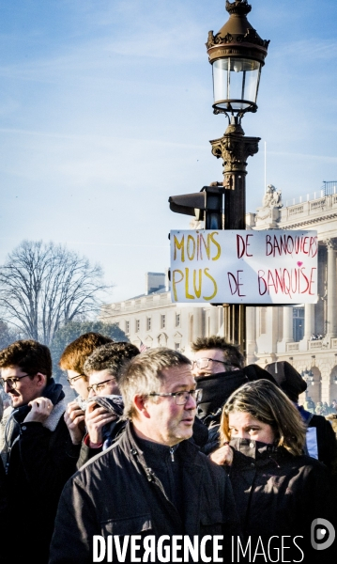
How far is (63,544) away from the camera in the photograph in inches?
120

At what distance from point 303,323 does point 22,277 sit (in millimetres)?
30440

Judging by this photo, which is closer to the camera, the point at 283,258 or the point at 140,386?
the point at 140,386

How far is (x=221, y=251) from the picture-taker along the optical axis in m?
6.07

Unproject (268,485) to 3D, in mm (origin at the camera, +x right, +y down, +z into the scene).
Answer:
(392, 794, 3924)

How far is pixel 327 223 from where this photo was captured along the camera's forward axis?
230ft

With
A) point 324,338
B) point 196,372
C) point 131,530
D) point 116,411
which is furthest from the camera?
point 324,338

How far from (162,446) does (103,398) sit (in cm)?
65

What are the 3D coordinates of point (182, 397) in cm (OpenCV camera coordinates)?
(5, 37, 327)

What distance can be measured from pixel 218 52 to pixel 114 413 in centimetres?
322

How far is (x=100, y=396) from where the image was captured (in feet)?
12.9

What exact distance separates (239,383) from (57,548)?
2.04m

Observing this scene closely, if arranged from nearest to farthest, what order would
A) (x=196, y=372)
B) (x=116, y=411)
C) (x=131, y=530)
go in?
(x=131, y=530) → (x=116, y=411) → (x=196, y=372)

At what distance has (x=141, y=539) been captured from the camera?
3076 millimetres

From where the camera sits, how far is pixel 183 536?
314cm

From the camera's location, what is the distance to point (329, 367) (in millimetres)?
66562

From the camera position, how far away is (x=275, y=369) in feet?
18.1

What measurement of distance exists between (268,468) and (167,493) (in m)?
0.91

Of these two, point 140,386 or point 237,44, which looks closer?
point 140,386

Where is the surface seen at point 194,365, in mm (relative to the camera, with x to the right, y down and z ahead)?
(133, 422, 5102)

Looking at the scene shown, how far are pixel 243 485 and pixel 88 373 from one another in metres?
0.80

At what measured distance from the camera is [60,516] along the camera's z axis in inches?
122

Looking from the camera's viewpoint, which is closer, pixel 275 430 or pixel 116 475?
pixel 116 475
